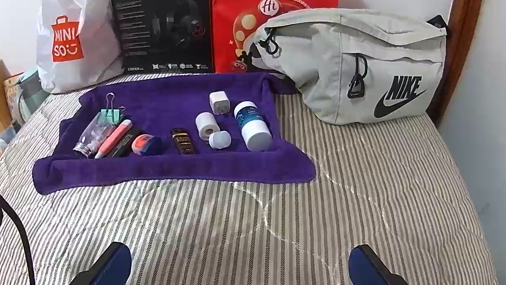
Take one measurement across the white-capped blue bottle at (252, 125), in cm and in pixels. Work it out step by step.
Real size ~ 3.4 cm
Opposite edges: (241, 131), (264, 120)
Size in the image = sqrt((264 - 241)**2 + (131 - 120)**2) = 25 px
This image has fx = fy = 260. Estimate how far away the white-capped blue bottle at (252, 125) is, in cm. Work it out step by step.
Depth = focal length * real size / size in the image = 260 * 3.4 / 25 = 35.4 cm
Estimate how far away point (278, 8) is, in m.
0.376
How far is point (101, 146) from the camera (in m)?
0.348
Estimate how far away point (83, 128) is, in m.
0.368
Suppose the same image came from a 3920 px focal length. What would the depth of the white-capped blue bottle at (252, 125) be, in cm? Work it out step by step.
Depth = focal length * real size / size in the image = 3920 * 3.4 / 25 = 533.1 cm
